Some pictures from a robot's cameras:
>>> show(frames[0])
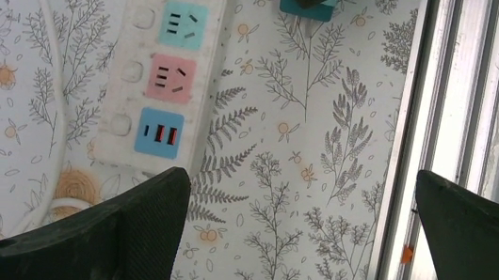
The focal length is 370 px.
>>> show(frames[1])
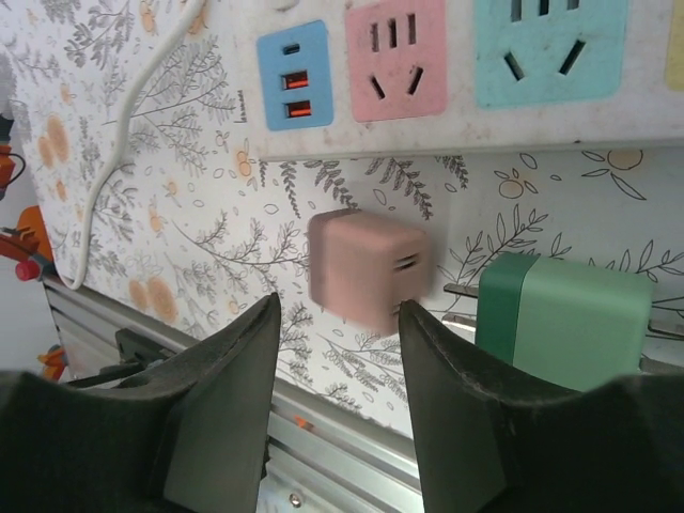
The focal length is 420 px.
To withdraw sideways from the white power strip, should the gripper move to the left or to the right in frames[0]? Right
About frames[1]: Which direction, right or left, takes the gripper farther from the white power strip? Left
